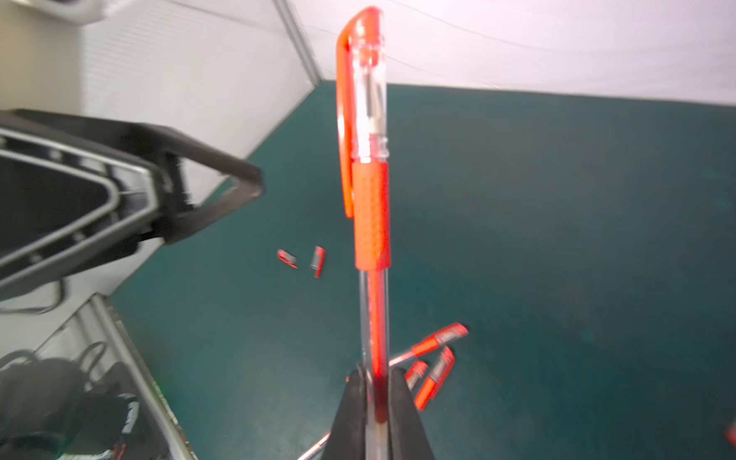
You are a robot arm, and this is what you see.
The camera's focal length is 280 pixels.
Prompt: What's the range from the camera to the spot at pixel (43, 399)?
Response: 11.7 inches.

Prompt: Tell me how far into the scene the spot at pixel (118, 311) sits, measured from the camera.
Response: Depth: 20.8 inches.

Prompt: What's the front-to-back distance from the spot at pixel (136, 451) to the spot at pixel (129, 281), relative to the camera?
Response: About 8.4 inches.

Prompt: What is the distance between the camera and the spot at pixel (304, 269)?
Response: It's about 17.5 inches away.

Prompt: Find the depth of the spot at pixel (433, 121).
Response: About 21.9 inches from the camera.

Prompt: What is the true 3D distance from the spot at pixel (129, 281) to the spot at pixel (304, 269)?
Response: 15.8 inches or so.

